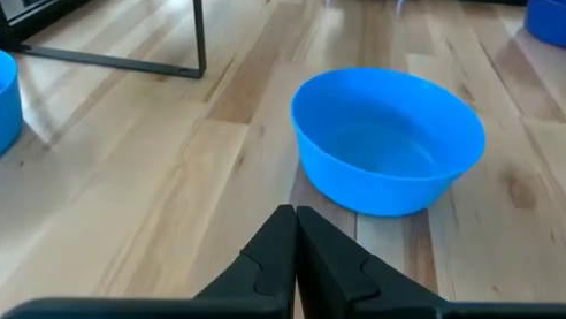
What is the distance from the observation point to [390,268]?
70 mm

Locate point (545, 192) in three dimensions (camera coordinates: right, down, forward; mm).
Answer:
(181, 23, 263)

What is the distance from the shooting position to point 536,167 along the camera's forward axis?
283mm

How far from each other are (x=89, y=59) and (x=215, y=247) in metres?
0.262

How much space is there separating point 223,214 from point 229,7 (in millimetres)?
357

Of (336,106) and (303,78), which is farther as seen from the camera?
(303,78)

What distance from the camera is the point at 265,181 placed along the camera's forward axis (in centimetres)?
25.4

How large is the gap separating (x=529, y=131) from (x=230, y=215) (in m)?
0.260

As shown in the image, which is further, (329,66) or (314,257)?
(329,66)

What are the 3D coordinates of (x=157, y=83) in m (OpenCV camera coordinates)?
(-0.117, -0.070, 0.340)

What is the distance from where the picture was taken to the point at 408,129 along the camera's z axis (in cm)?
28.2

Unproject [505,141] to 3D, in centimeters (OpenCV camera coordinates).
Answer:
(17.8, -1.5, 30.6)

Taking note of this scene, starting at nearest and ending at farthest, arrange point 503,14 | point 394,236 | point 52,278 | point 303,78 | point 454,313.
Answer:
1. point 454,313
2. point 52,278
3. point 394,236
4. point 303,78
5. point 503,14

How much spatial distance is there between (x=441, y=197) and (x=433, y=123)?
2.05 inches

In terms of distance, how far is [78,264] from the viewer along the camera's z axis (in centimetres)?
19.6

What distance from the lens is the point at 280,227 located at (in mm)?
88

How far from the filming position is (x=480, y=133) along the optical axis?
0.226 meters

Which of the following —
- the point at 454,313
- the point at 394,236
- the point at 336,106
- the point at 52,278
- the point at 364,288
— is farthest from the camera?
the point at 336,106

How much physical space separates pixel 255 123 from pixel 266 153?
0.038 metres

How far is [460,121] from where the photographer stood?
24.4 centimetres

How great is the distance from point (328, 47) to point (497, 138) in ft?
0.641

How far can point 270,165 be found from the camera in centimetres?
26.7

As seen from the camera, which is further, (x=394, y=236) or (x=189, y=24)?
(x=189, y=24)
